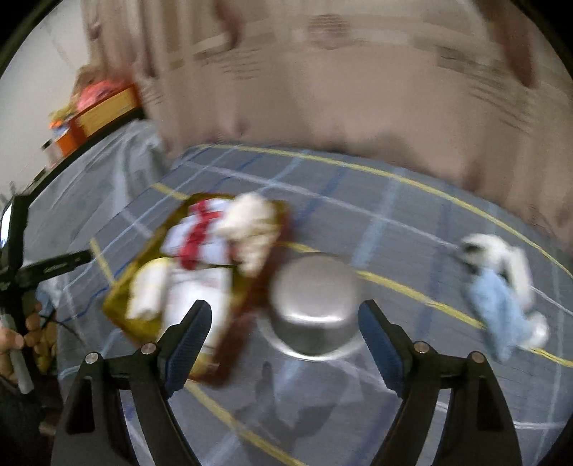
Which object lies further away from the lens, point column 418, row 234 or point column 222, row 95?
Point column 222, row 95 is more distant.
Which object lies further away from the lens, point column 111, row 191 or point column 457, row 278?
Point column 111, row 191 is more distant.
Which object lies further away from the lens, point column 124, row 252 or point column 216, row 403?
Point column 124, row 252 is more distant.
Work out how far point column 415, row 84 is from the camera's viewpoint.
The depth is 247 mm.
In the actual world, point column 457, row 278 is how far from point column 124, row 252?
I'd say 539 mm.
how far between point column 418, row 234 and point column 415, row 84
About 256 mm apart.
